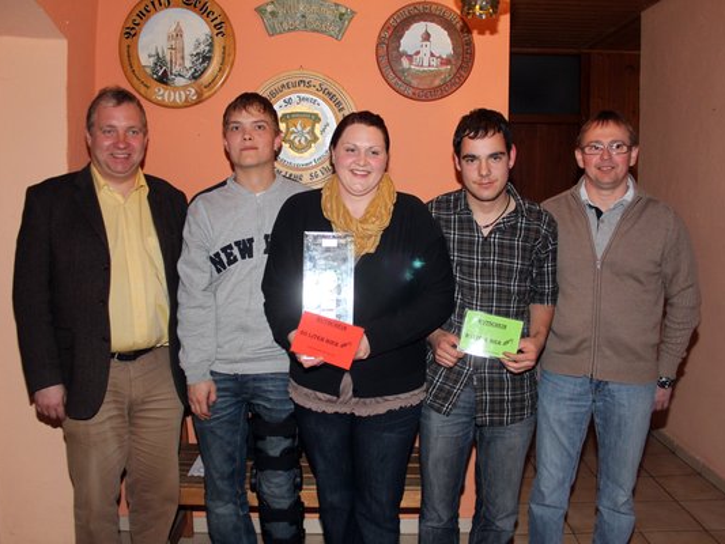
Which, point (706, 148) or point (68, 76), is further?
point (706, 148)

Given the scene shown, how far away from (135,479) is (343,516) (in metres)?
0.90

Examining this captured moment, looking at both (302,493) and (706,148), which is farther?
(706,148)

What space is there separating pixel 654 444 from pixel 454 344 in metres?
3.13

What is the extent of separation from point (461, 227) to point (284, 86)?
1.27 metres

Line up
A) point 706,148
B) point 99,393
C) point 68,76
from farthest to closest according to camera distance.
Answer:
point 706,148 → point 68,76 → point 99,393

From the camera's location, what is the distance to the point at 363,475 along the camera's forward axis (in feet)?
7.02

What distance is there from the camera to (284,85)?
303 centimetres

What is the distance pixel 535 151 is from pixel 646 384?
446cm

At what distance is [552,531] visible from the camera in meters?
2.52

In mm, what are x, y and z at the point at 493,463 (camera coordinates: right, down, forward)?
(475, 695, 2312)

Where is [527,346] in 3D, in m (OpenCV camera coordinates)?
(0.58, 0.26, 2.25)

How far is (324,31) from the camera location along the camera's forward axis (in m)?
3.02

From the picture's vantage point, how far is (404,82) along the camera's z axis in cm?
303

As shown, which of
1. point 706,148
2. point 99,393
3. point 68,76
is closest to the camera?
point 99,393

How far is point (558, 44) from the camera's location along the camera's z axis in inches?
237

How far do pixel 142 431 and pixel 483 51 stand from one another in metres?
2.28

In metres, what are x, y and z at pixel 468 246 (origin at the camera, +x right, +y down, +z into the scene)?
(0.38, -0.09, 2.27)

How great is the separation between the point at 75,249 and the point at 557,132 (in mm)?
5383

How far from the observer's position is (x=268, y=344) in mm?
2329

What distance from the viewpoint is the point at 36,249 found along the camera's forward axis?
227cm

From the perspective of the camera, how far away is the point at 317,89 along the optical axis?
3.04 m
